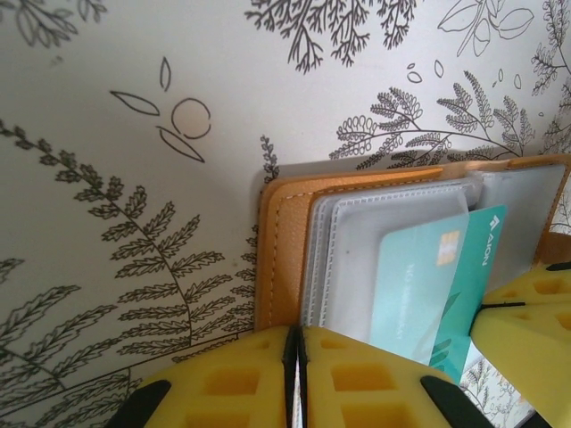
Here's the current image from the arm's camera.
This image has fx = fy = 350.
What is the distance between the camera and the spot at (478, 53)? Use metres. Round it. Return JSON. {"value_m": 0.10}
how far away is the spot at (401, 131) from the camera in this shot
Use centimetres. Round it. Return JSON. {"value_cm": 10}
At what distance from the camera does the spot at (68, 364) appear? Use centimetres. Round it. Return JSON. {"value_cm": 6}
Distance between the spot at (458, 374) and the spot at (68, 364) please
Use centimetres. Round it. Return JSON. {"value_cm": 14}
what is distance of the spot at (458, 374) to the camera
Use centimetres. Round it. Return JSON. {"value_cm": 14}
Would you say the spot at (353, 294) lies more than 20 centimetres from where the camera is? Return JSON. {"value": false}
